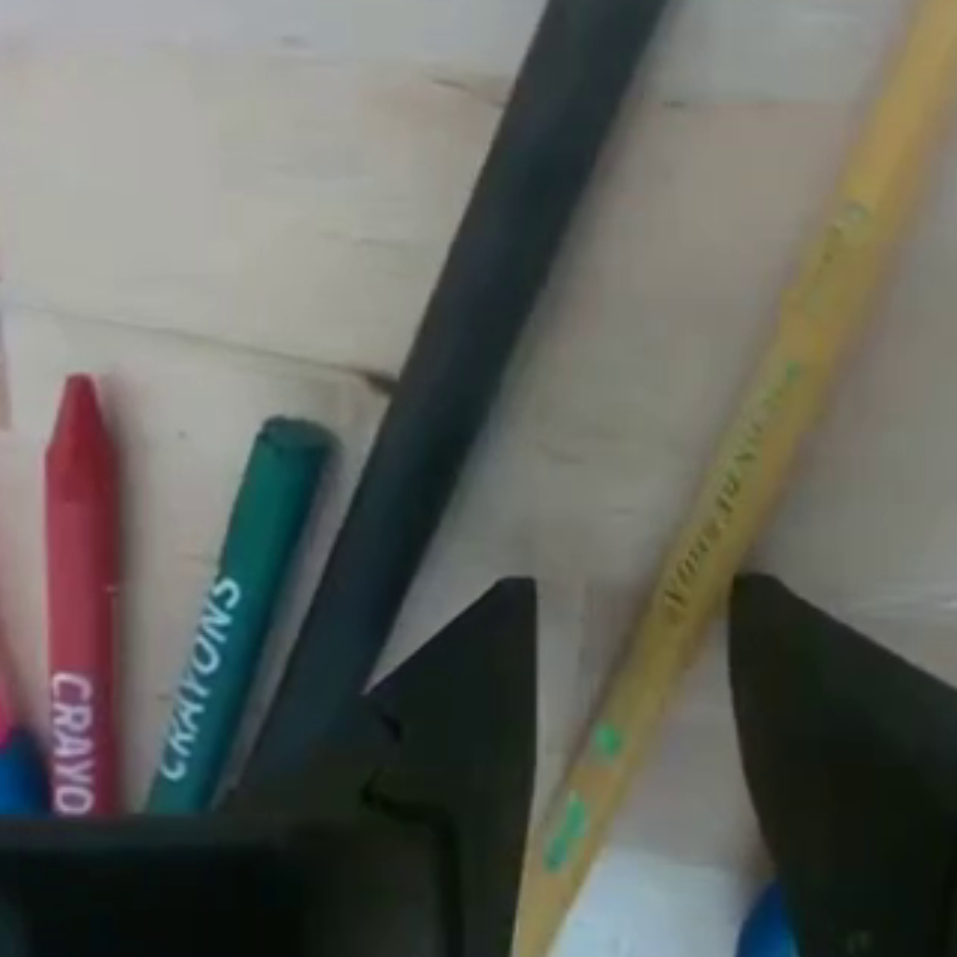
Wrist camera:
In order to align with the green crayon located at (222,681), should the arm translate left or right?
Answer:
Left
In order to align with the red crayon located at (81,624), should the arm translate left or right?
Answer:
Left
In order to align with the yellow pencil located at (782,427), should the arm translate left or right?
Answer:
Right
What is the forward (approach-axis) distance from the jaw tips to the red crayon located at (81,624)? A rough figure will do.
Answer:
Approx. 0.01 m
